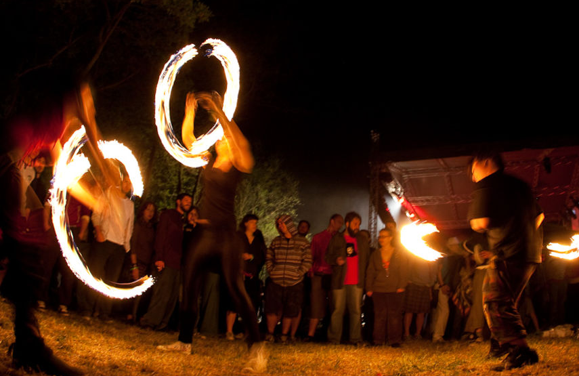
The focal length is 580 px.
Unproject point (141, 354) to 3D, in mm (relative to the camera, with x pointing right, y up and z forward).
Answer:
(-1664, -1877, 6462)

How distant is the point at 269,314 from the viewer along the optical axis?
35.1 ft

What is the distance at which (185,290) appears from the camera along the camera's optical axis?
6.23m

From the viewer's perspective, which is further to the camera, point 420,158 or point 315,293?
point 420,158

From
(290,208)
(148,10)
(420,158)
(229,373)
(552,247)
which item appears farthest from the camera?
(290,208)

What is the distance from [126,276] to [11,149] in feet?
20.3

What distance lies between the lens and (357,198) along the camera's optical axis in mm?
51767

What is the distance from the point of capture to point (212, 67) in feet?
96.6

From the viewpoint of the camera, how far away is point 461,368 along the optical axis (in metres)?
6.59

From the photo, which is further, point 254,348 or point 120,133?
point 120,133

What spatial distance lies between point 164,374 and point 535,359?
3.75 m

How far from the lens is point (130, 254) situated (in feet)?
33.8

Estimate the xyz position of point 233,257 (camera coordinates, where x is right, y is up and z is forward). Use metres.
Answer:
(-0.60, -0.73, 6.10)

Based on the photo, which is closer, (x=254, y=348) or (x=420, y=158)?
(x=254, y=348)

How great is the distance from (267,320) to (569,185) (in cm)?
1248

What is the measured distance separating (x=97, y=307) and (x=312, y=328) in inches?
154

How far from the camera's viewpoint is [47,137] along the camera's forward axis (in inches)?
188

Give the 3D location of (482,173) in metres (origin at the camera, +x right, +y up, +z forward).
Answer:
(2.17, 0.16, 6.54)

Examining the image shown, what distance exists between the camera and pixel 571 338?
28.1 feet

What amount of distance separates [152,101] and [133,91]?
0.88 meters

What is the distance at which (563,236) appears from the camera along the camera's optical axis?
1156cm

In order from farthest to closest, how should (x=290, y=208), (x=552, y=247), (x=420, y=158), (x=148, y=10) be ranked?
(x=290, y=208), (x=148, y=10), (x=420, y=158), (x=552, y=247)

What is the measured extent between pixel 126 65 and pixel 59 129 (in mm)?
18403
